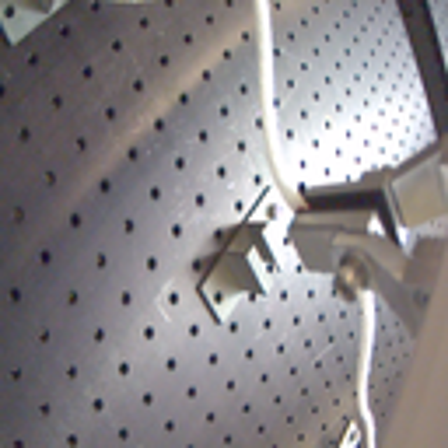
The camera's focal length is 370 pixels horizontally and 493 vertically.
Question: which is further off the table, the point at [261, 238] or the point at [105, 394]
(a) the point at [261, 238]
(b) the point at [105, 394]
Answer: a

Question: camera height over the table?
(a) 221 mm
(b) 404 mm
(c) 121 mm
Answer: a

